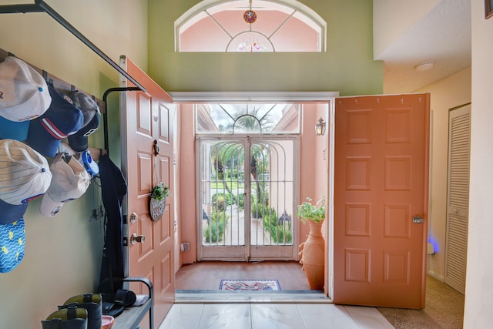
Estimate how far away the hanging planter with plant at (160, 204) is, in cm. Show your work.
Edges: (163, 182), (152, 220)
Real size ~ 31.9 cm
Size in pixels = sqrt((163 - 152)**2 + (220 - 182)**2) = 40 px
Focal length ~ 230 px
Distance = focal length * real size / size in pixels = 230 * 31.9 / 40 = 183.4 cm
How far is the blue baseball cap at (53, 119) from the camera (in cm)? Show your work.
Edges: (69, 101), (32, 148)
Real size ~ 24.8 cm
Size in pixels = sqrt((69 - 32)**2 + (148 - 101)**2) = 60 px
Distance = focal length * real size / size in pixels = 230 * 24.8 / 60 = 95.1 cm
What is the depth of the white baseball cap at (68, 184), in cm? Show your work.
Edges: (64, 153), (48, 216)
Real size ~ 28.7 cm
Size in pixels = sqrt((64 - 48)**2 + (216 - 153)**2) = 65 px
Distance = focal length * real size / size in pixels = 230 * 28.7 / 65 = 101.6 cm
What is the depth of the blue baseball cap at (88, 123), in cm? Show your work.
Edges: (82, 92), (78, 152)
Real size ~ 30.2 cm
Size in pixels = sqrt((82 - 78)**2 + (152 - 92)**2) = 60 px
Distance = focal length * real size / size in pixels = 230 * 30.2 / 60 = 115.8 cm
